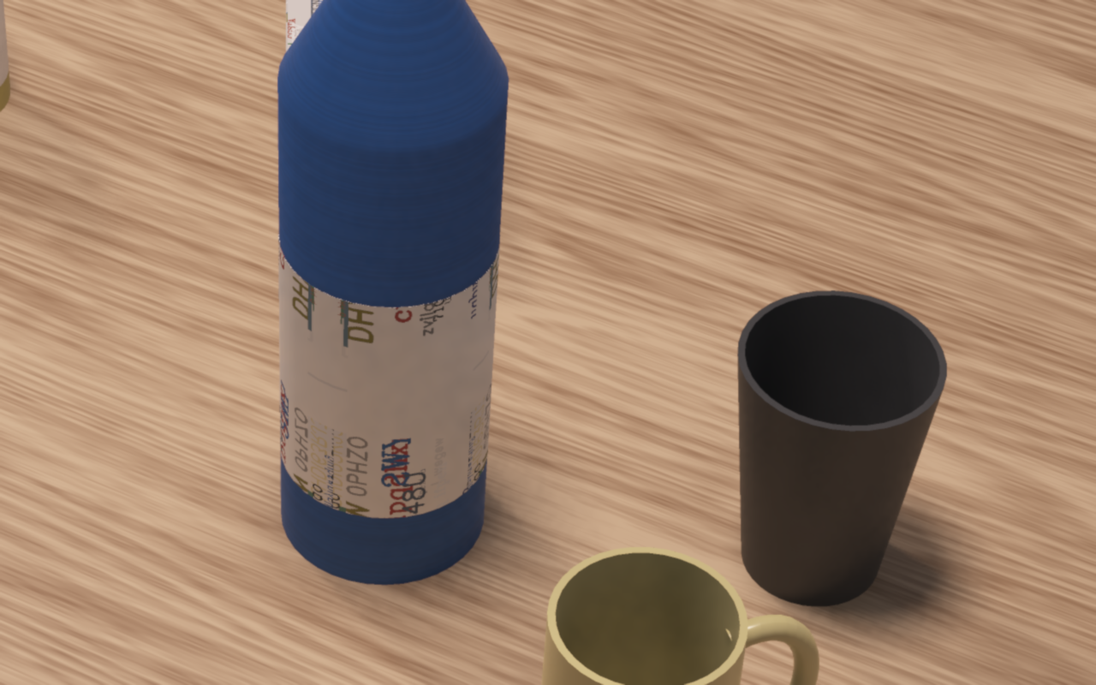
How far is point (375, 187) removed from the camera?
1.099m

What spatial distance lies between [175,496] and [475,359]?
0.172 m

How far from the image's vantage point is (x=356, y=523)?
121.8cm

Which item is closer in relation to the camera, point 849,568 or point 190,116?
point 849,568

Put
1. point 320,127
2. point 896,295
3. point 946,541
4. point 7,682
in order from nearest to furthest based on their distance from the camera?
point 320,127
point 7,682
point 946,541
point 896,295

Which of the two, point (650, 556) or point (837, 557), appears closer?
point (650, 556)

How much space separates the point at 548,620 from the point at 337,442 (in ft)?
0.495

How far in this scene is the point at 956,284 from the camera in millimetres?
1409

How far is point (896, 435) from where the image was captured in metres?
1.169

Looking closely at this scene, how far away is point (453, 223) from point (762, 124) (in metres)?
0.408

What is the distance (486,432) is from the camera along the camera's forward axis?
1228mm

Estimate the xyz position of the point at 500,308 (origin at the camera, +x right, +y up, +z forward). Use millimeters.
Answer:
(-22, 16, 1378)

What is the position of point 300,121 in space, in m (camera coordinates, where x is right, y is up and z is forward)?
(-0.093, 0.083, 1.098)

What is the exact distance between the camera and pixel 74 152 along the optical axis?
4.750 feet

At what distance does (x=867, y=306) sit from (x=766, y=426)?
0.258 ft

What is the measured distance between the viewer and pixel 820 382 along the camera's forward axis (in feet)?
4.089

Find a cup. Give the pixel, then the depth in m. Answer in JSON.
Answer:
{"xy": [819, 470], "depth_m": 1.179}

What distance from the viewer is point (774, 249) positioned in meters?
1.421
